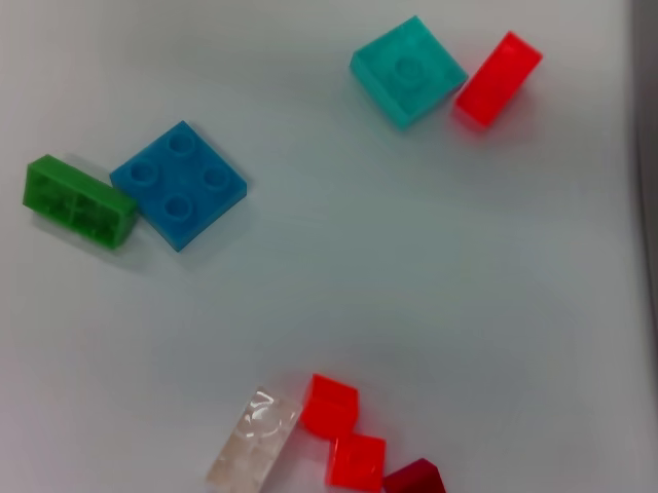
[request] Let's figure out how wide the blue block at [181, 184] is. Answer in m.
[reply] 0.032 m
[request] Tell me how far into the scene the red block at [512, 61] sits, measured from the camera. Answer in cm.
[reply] 22.8 cm
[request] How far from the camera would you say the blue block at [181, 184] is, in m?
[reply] 0.202 m
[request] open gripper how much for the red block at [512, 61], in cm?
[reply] 1.5 cm
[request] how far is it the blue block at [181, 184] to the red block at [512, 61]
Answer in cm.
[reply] 12.6 cm
